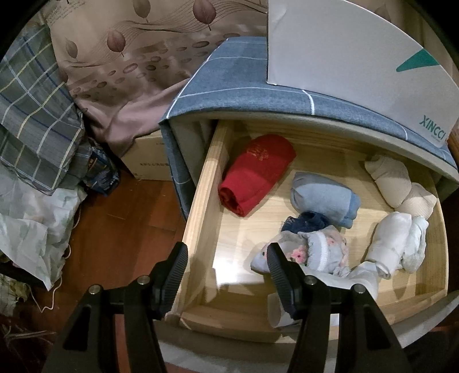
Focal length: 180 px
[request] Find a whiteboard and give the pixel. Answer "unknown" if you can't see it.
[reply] unknown
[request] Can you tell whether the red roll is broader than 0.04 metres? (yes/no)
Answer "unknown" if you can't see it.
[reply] yes
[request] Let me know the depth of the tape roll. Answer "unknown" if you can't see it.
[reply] unknown
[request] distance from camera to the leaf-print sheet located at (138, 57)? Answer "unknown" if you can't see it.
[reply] approximately 0.353 metres
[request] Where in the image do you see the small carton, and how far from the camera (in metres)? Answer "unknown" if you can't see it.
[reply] (149, 161), 0.564 metres
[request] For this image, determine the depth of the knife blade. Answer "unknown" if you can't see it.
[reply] unknown
